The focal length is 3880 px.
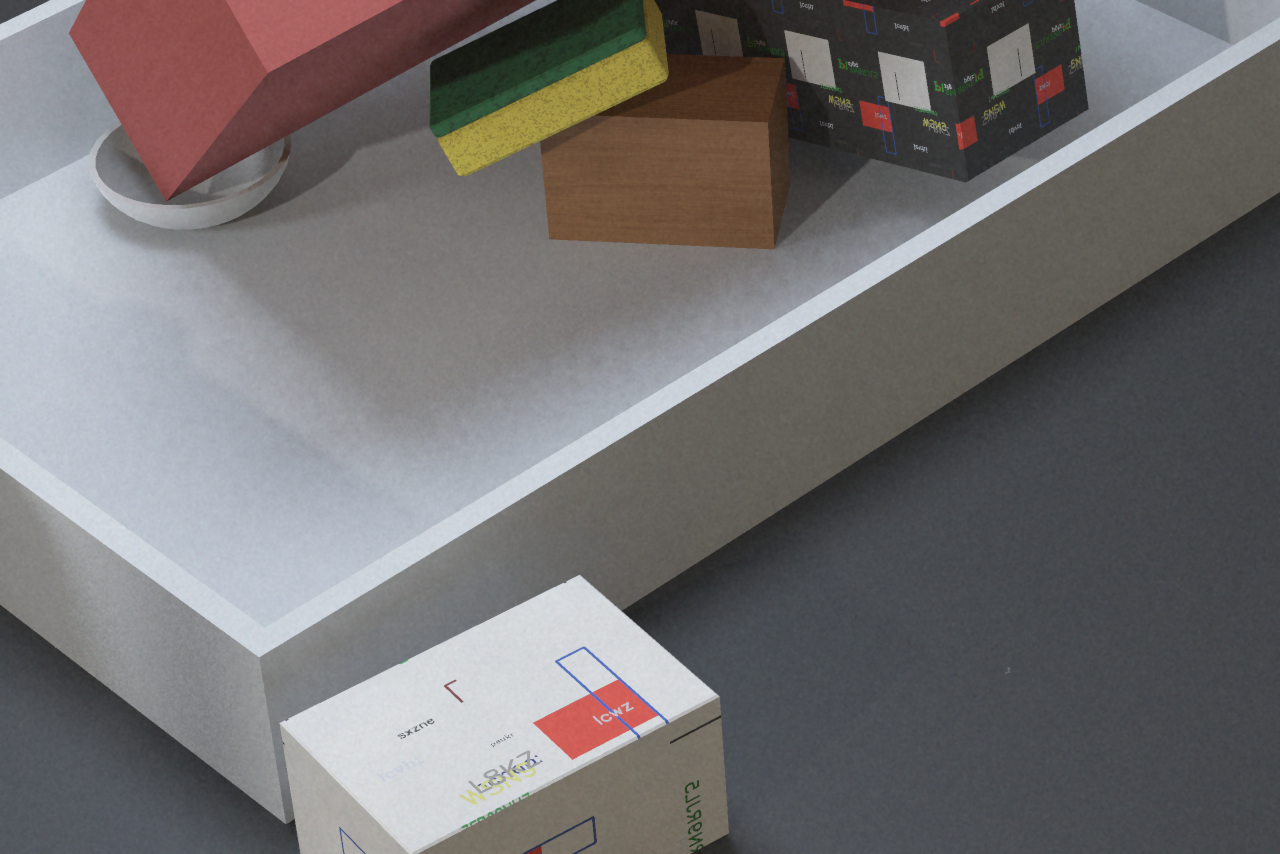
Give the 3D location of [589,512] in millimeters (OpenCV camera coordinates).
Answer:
(-18, 30, 1363)

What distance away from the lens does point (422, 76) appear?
1693 mm

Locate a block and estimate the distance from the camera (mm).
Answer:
[678,160], 1552 mm

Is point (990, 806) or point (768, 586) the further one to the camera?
point (768, 586)

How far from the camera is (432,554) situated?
1.314m

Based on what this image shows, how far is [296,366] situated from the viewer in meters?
1.527

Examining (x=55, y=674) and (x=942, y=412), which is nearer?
(x=55, y=674)

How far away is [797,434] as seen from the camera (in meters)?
1.428

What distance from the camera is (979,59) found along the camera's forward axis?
1518mm

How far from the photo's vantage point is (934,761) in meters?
1.325

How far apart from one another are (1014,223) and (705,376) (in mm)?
156

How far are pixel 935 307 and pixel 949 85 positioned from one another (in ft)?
0.350

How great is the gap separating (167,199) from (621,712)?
423mm

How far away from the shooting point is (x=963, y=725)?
52.71 inches

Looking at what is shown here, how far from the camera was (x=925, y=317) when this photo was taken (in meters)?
1.452

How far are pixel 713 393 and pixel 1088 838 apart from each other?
0.703 ft

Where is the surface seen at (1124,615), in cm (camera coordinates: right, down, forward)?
(17.3, 6.7, 138.0)

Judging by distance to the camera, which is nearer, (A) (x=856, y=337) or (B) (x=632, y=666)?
(B) (x=632, y=666)
